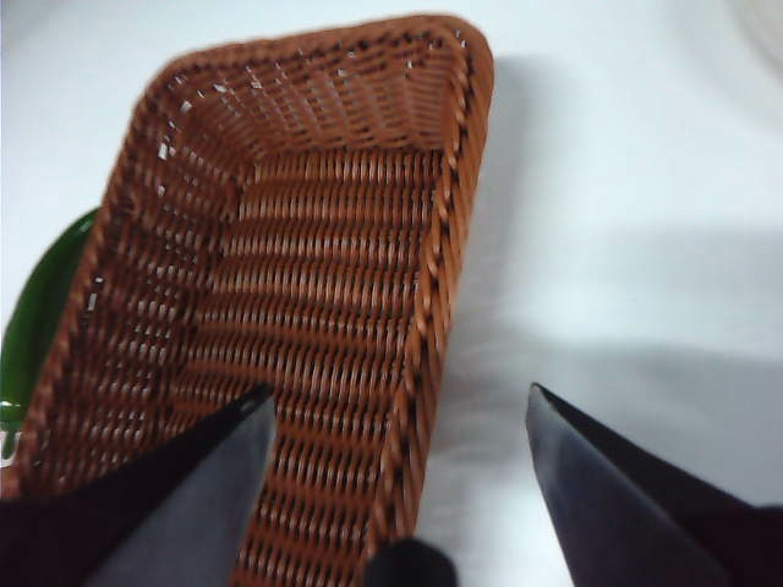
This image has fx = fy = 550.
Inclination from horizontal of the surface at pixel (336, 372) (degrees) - 3 degrees
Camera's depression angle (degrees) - 61 degrees
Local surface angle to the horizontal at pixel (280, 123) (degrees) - 76 degrees
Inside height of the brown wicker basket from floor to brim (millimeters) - 55mm
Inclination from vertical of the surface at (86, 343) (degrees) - 11 degrees
